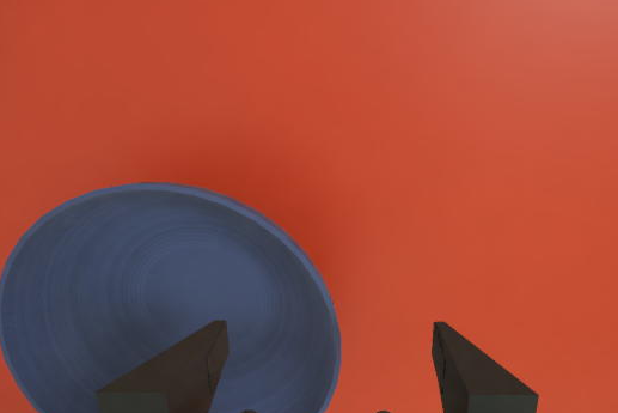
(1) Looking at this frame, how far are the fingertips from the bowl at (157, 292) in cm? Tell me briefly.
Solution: Around 16.4cm to the bowl at (157, 292).
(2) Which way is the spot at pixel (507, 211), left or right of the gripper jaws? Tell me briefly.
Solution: Right for the spot at pixel (507, 211).
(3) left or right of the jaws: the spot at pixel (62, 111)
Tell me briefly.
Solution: For the spot at pixel (62, 111), it's left.
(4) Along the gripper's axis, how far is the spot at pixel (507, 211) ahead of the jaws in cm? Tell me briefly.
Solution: 10.6cm from the fingertips.
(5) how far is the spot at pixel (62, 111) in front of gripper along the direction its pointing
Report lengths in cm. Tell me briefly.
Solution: 11.0cm from the fingertips.
